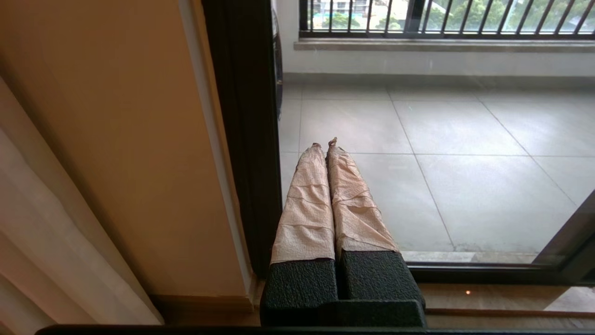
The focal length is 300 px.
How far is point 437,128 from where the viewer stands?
178.7 centimetres

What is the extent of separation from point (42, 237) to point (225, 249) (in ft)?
1.186

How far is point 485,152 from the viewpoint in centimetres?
163.4

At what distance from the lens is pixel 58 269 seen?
0.543m

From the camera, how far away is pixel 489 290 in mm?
1037

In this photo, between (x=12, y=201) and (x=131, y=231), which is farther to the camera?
(x=131, y=231)

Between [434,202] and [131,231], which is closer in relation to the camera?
[131,231]

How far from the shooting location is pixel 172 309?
963 mm

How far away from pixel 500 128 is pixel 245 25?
1.837 m

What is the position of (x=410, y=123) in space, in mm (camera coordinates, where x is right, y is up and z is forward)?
(663, 294, 1818)

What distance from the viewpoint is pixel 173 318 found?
0.960 metres

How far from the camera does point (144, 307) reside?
0.785 metres

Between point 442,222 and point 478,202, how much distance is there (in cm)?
23.6

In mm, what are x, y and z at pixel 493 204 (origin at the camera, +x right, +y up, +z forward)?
(881, -147, 1372)

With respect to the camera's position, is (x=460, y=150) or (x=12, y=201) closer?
(x=12, y=201)

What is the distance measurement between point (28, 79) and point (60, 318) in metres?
0.461

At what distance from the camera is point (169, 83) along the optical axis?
1.443 ft

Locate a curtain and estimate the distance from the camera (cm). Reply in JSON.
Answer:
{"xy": [42, 241], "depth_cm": 50.4}
